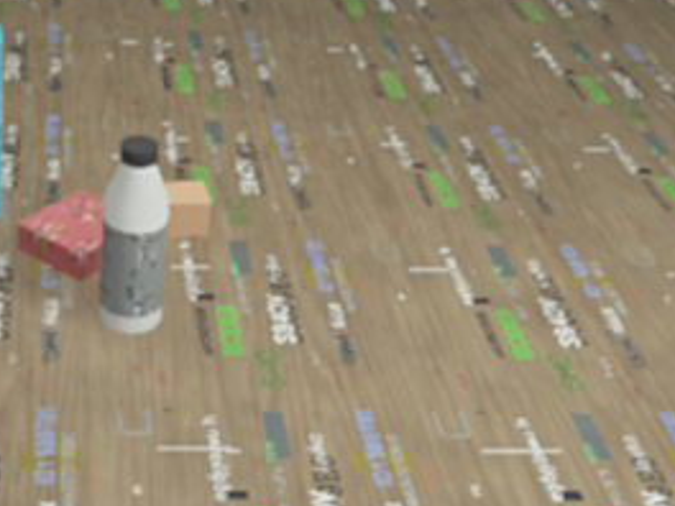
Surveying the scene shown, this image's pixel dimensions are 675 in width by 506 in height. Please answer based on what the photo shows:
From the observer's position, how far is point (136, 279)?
3.463ft

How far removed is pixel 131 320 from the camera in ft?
3.531

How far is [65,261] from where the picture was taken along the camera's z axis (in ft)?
3.719

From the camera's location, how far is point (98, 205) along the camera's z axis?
118.9 centimetres

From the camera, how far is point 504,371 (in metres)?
1.110

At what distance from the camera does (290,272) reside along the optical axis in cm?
119.1

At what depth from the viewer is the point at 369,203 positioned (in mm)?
1313

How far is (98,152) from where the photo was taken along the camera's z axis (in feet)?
4.367
